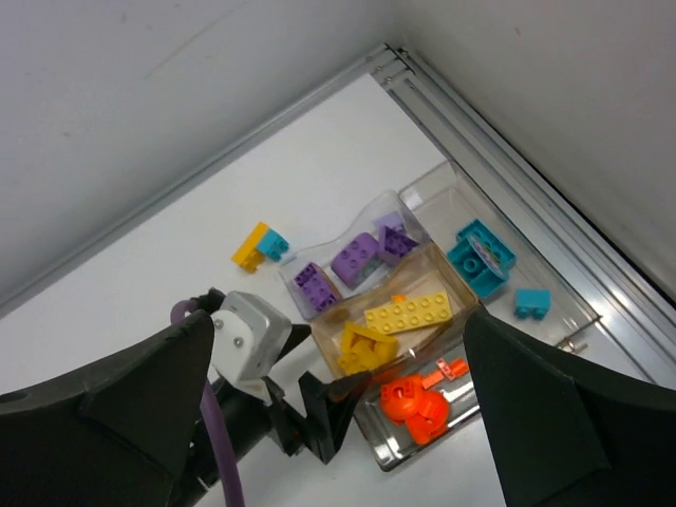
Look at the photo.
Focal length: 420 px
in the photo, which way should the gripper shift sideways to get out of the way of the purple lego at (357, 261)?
left
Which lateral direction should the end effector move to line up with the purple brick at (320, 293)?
left
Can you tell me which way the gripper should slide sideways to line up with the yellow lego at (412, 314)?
right
